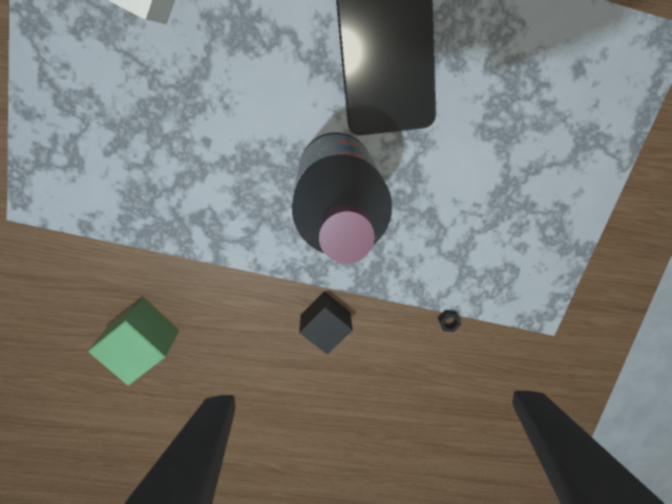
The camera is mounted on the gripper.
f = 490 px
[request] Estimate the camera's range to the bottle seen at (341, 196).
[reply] Approx. 28.4 cm.
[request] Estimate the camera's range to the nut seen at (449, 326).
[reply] Approx. 49.2 cm.
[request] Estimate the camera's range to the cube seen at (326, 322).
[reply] Approx. 45.2 cm.
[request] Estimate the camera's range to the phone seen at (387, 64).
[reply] Approx. 39.7 cm.
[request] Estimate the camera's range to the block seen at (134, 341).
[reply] Approx. 43.7 cm.
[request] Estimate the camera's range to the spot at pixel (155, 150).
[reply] Approx. 42.4 cm.
